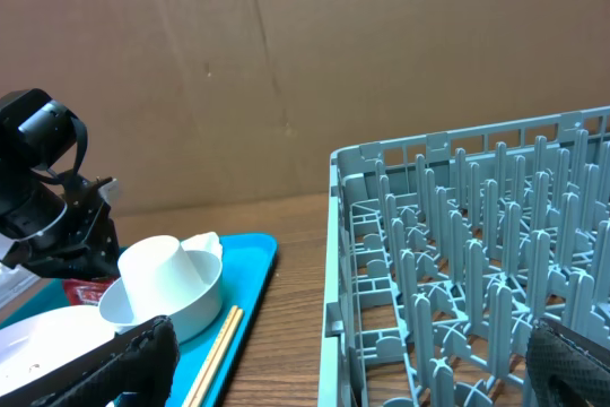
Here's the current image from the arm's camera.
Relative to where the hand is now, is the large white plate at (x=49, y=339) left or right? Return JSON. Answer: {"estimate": "left"}
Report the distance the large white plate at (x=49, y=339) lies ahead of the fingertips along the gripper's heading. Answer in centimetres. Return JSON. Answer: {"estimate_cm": 20.5}
